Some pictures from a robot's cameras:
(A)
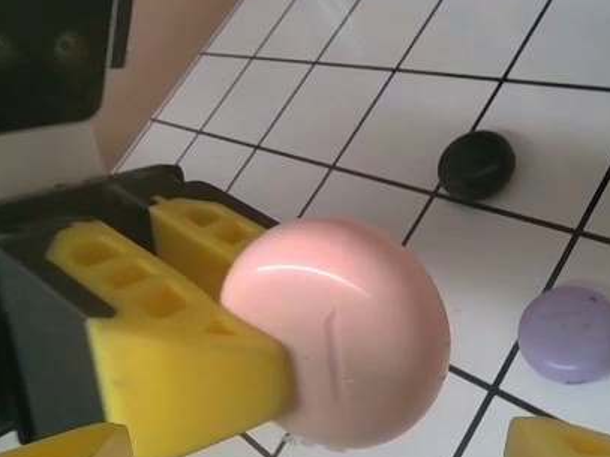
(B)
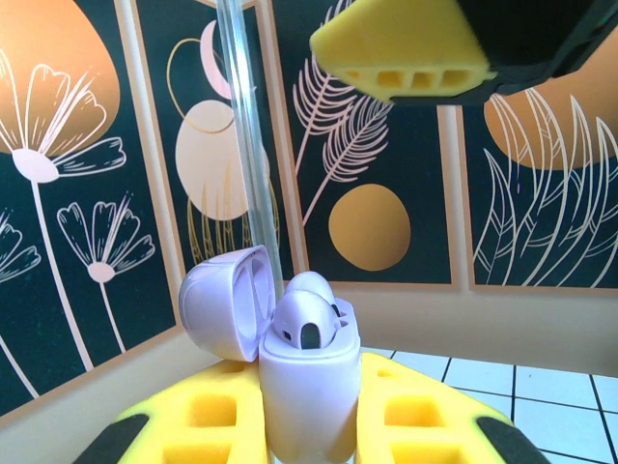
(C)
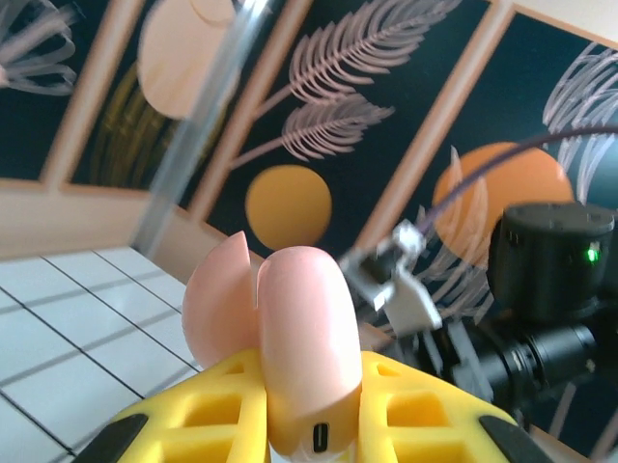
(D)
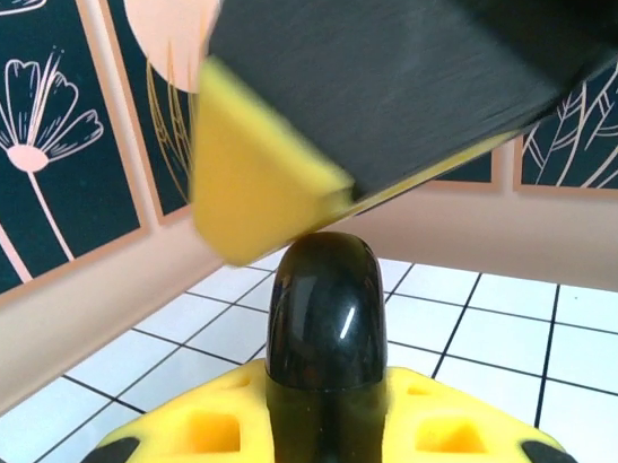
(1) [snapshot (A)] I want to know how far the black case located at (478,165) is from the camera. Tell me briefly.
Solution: I'd say 14.5 inches.
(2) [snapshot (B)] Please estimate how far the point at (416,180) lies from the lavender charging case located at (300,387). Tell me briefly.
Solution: They're about 27.4 inches apart.
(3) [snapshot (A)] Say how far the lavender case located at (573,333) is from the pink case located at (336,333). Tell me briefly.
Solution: Close to 8.4 inches.
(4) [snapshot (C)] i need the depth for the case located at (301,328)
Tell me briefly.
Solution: Looks like 2.8 inches.
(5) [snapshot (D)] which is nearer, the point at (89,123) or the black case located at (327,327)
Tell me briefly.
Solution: That would be the black case located at (327,327).
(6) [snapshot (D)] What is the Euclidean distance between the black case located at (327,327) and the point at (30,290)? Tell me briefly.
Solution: 22.5 inches
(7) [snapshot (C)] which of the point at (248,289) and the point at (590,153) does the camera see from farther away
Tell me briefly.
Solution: The point at (590,153) is further away.
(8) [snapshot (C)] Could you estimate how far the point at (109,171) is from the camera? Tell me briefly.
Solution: 26.5 inches or so.
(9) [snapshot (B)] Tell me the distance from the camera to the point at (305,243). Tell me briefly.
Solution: It's 34.2 inches away.
